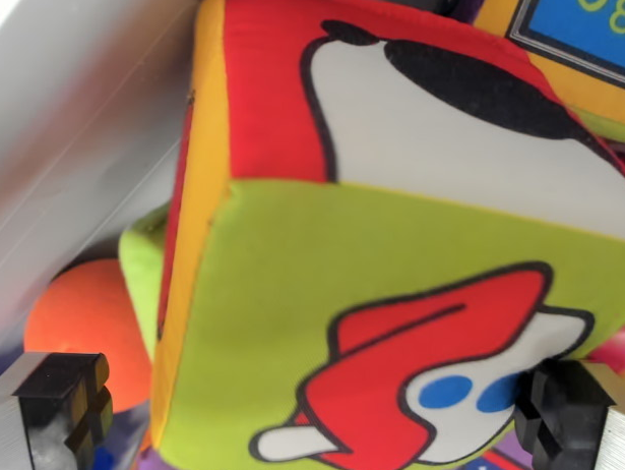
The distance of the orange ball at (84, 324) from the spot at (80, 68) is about 0.11 meters.
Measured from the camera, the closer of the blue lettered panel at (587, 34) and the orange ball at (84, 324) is the blue lettered panel.
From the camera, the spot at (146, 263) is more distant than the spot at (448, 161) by 0.08 meters.
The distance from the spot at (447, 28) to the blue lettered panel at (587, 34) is 0.04 meters.
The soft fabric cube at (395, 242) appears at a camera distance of 0.07 meters.
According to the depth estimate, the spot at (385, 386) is 0.09 meters from the camera.
